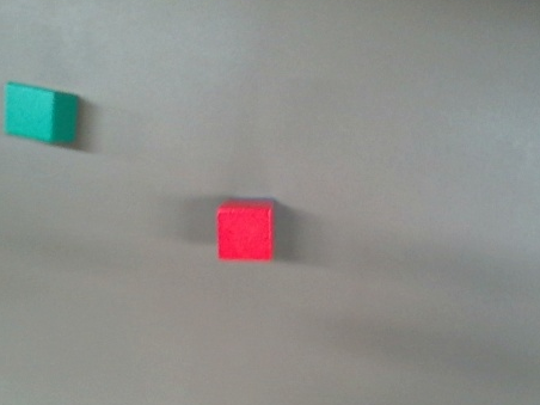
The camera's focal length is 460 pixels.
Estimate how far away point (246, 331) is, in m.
0.550
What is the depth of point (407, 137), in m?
0.479
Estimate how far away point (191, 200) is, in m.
0.512
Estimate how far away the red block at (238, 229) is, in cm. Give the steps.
Real span ≈ 5.0 cm
Edge pixels: (218, 229), (272, 229)
Apparent span = 272 - 218 = 54 px
Distance = focal length · real span / apparent span = 460 · 5.0 / 54 = 42.6 cm
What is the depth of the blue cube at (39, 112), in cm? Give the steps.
Real span ≈ 4.9 cm
Edge pixels: (34, 139), (44, 89)
Apparent span = √((44 - 34)² + (139 - 89)²) = 51 px
Distance = focal length · real span / apparent span = 460 · 4.9 / 51 = 44.2 cm
